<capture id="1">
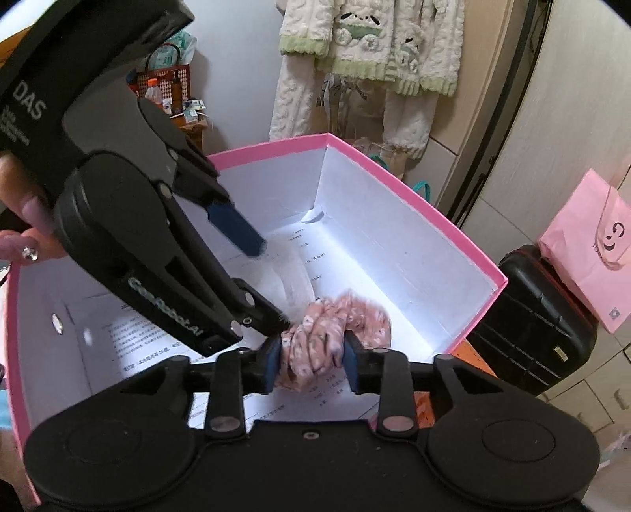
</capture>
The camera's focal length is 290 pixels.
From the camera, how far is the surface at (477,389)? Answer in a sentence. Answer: The camera is 71 millimetres from the surface at (477,389).
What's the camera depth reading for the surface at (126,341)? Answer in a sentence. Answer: It's 209 millimetres away.
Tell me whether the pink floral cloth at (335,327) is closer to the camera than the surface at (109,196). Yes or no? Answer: No.
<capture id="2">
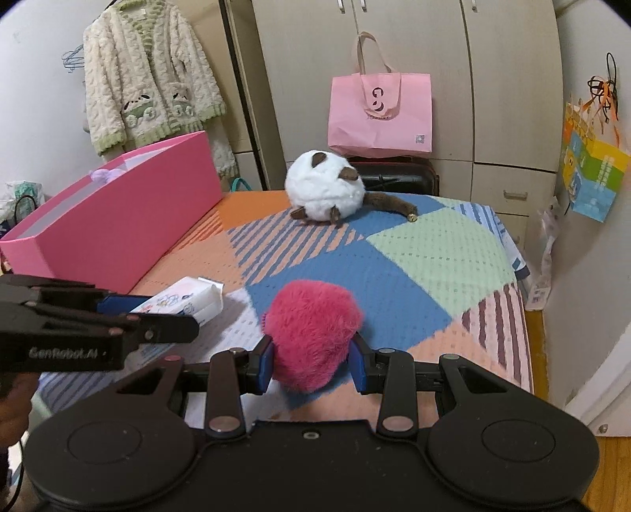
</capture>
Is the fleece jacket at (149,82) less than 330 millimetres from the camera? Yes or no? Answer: No.
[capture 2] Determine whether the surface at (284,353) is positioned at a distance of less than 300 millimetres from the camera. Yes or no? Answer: Yes.
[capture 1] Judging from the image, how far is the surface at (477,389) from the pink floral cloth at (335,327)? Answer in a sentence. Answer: I'd say 74 millimetres.
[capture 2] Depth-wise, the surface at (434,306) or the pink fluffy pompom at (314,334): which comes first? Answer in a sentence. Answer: The closer one is the pink fluffy pompom at (314,334).
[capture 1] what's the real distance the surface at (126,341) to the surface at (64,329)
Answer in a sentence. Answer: It comes to 58 millimetres.
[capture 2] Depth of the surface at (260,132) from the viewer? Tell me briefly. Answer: Around 1181 millimetres.
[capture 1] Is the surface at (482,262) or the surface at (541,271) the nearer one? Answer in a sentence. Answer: The surface at (482,262) is nearer.
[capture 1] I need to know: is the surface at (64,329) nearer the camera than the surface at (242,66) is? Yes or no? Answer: Yes.
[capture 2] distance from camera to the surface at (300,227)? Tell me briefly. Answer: Estimated at 317 millimetres.
